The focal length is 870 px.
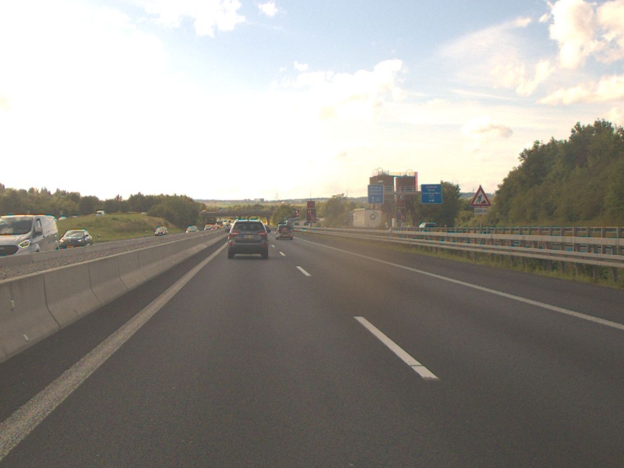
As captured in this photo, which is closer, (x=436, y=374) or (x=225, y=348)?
(x=436, y=374)

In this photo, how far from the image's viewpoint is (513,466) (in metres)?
5.73

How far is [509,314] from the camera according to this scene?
15318 mm

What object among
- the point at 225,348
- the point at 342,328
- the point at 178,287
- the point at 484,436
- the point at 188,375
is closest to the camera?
the point at 484,436

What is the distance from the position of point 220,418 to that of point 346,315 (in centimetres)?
791

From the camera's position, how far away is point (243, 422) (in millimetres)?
6885

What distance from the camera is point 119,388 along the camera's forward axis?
804 cm

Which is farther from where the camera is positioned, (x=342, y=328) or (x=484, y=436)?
(x=342, y=328)

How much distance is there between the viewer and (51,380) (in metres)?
8.47

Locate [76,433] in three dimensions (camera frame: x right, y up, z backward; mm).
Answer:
(-1727, -1398, -6340)

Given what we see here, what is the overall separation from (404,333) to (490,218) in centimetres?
3498

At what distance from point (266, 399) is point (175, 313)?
7.53m

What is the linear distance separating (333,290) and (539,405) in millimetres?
12834

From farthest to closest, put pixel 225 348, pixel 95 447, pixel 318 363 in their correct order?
pixel 225 348
pixel 318 363
pixel 95 447

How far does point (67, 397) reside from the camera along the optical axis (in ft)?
25.3

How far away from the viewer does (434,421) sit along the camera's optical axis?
6960 mm

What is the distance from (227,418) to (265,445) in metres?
0.89

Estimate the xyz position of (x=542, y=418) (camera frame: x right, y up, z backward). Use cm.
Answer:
(184, -140, -710)

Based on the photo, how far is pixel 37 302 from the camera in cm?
1164

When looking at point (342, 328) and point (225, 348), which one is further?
point (342, 328)

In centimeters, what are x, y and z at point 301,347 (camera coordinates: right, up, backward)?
(-13, -136, -1105)

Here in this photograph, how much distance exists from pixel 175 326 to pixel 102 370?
393cm

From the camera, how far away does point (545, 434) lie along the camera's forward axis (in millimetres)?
6510
